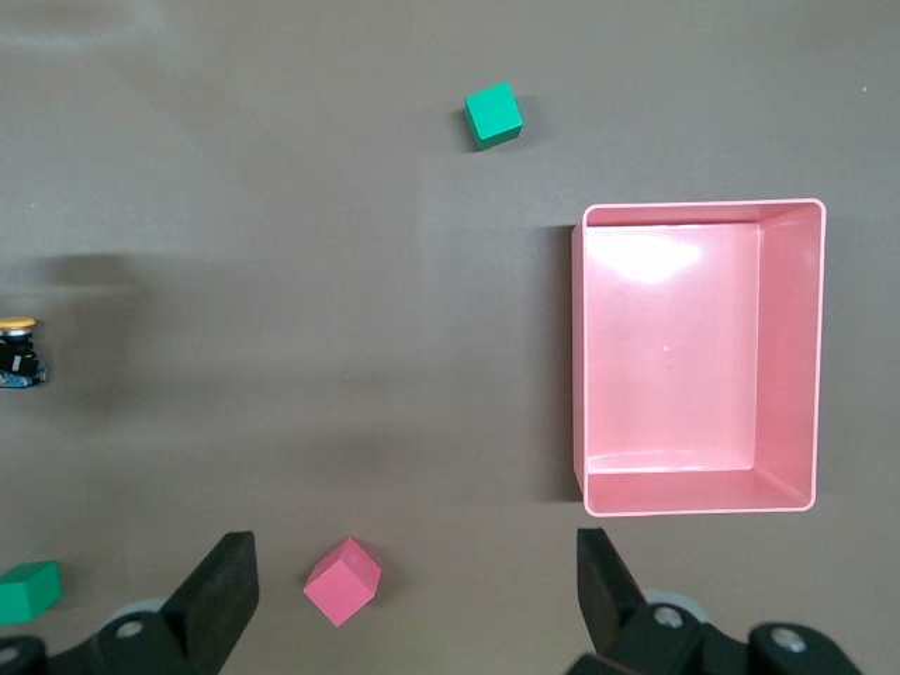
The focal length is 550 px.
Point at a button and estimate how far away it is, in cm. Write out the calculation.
Pixel: (17, 352)
Edges: (23, 317), (23, 388)
Apparent size = 388 - 317 = 71 px
Physical size ≈ 8.5 cm
Depth = focal length · physical size / apparent size = 550 · 8.5 / 71 = 65.8 cm
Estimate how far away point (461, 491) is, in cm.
67.1
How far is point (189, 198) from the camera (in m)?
0.641
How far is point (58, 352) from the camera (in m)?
0.661
